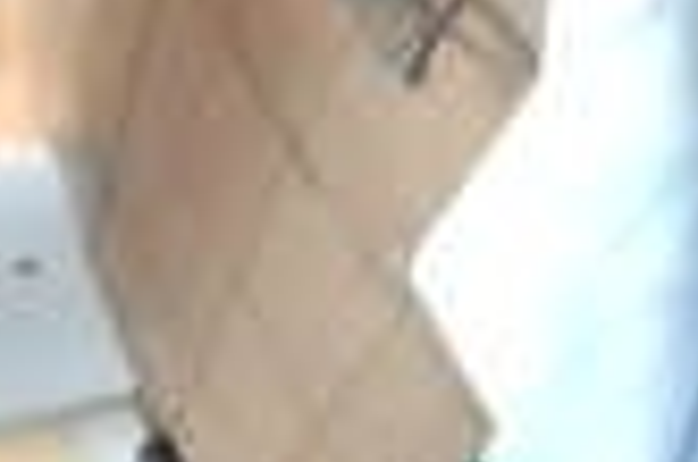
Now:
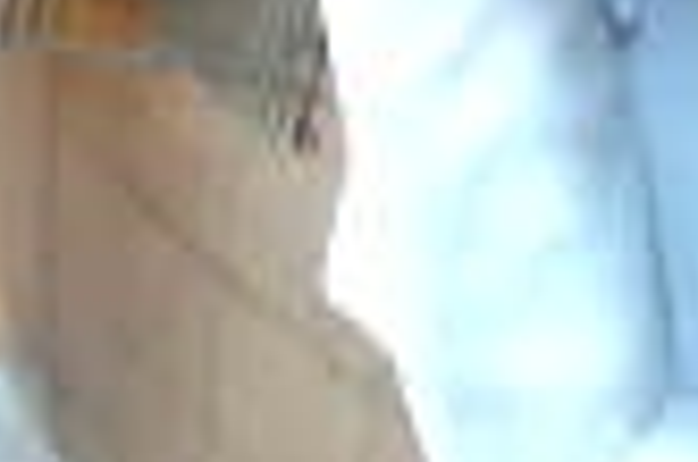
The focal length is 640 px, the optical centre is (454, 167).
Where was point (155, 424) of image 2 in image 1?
[189, 258]
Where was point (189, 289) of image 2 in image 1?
[258, 149]
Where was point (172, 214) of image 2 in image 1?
[263, 74]
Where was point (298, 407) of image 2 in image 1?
[327, 289]
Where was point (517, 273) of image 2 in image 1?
[600, 400]
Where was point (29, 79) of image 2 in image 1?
out of view
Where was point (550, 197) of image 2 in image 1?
[646, 339]
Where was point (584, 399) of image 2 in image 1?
out of view
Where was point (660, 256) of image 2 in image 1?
out of view
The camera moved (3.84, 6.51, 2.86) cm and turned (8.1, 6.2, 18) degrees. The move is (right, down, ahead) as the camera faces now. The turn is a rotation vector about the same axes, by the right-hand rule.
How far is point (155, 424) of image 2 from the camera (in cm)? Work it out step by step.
Same point in image 1: (189, 258)
Lens distortion: too large to triangulate
Depth ≈ 218.5 cm
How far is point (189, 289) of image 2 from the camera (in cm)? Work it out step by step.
Same point in image 1: (258, 149)
Lens distortion: too large to triangulate
Depth ≈ 188.8 cm
